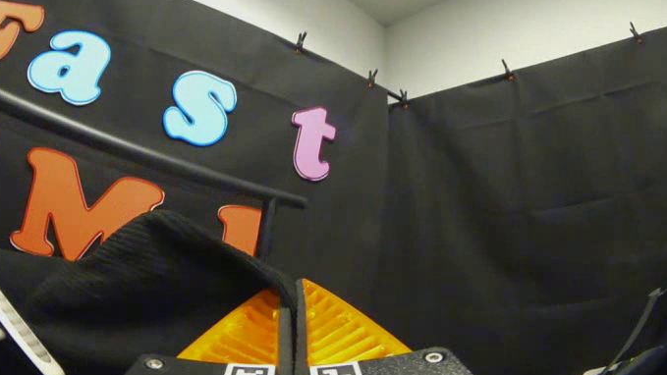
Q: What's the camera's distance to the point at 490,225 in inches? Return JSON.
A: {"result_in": 39.2}
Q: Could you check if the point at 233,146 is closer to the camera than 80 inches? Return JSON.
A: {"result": true}
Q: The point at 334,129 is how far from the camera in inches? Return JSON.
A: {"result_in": 44.9}
